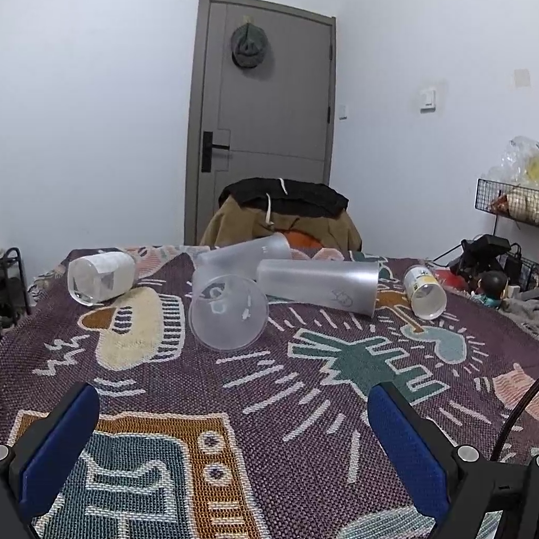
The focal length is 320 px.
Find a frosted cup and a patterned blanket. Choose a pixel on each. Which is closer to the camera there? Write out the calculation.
Frosted cup: pixel (346, 286), depth ≈ 44.0 cm
Patterned blanket: pixel (238, 477), depth ≈ 19.9 cm
Depths: 19.9 < 44.0
Closer to the camera: patterned blanket
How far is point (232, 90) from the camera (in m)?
1.583
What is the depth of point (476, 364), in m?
0.329
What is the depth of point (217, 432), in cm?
23.8
